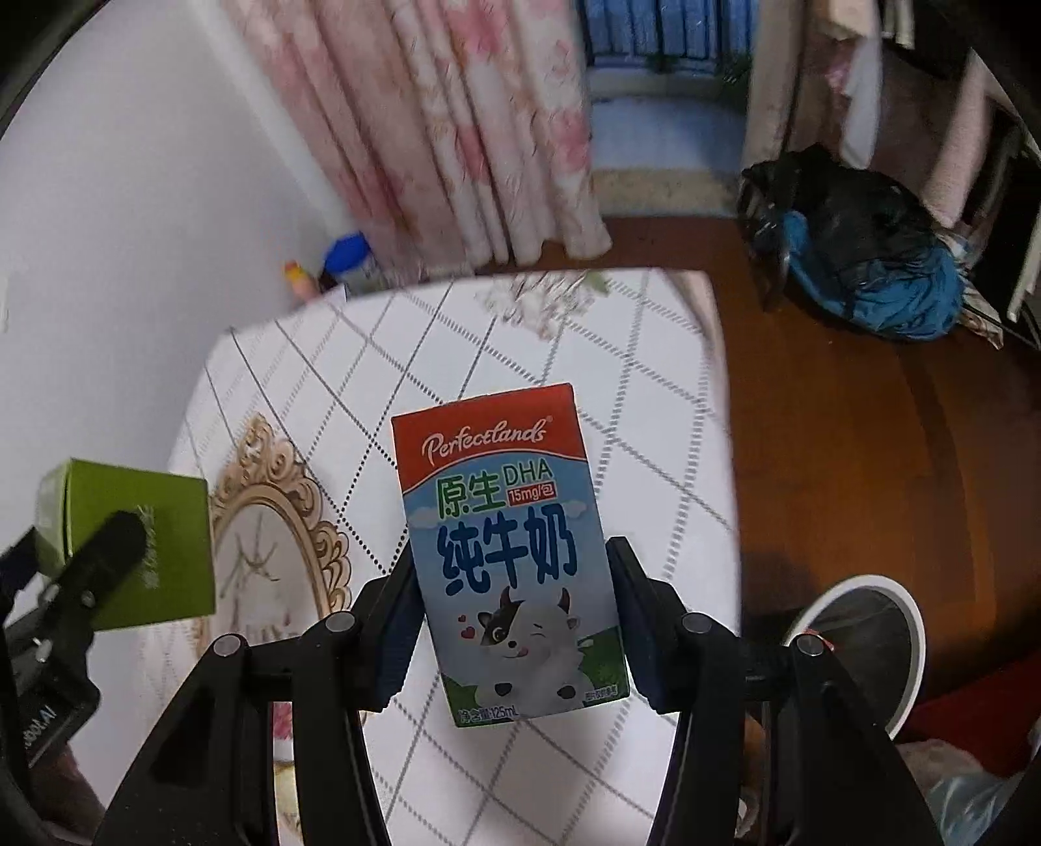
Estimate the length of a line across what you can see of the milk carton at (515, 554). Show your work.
Actual span ≈ 4.6 cm
Edges: (417, 575), (603, 537)
Span in the image = sqrt((603 - 417)^2 + (575 - 537)^2) = 190 px
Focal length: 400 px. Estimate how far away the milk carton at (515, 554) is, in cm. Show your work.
Distance from the camera = focal length * actual span / span in the image = 400 * 4.6 / 190 = 9.7 cm
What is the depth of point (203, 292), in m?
0.609
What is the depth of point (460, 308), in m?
0.335
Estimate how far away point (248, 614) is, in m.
0.257
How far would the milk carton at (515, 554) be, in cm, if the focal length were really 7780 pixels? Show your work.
Distance from the camera = focal length * actual span / span in the image = 7780 * 4.6 / 190 = 188.4 cm
